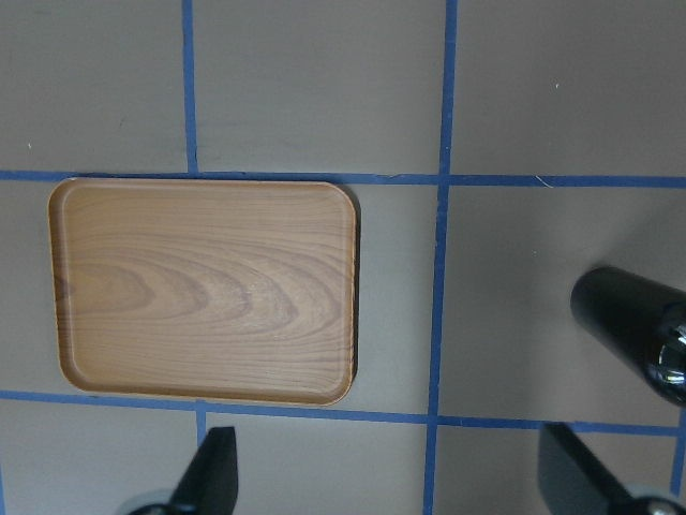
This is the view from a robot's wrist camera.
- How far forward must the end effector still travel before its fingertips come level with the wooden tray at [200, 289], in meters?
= 0.340
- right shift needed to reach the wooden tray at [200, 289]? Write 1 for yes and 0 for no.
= 0
